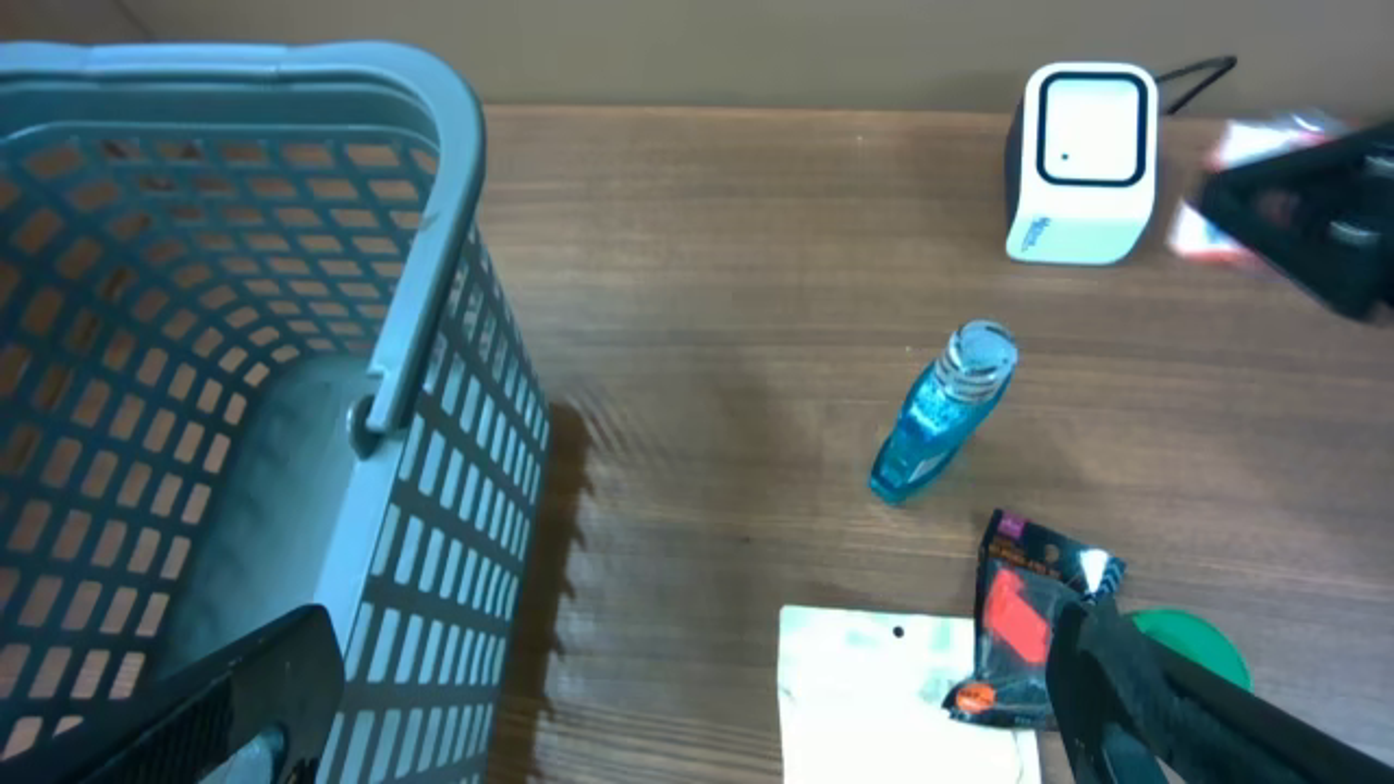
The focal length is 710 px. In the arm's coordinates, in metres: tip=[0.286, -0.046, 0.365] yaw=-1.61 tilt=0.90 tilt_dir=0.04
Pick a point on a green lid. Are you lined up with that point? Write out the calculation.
Green lid: at (1199, 632)
Going straight down, the gripper lands at: (755, 707)
Offset right in the picture ~ 0.225 m
Offset up in the picture ~ 0.033 m
Picture right, in the arm's axes = (cos(yaw), sin(yaw)) = (cos(-1.61), sin(-1.61)) = (-0.039, -0.999)
Picture up, in the arm's axes = (-sin(yaw), cos(yaw)) = (0.999, -0.039)
Move = offset right * picture right + offset up * picture up = 0.225 * (-0.039, -0.999) + 0.033 * (0.999, -0.039) = (0.024, -0.226) m
Goal = tip + move = (0.286, -0.046) + (0.024, -0.226) = (0.310, -0.272) m
Length of the move = sqrt(0.024**2 + (-0.226)**2) = 0.227 m
Lined up (within 0.02 m)? 0.227 >= 0.02, so no
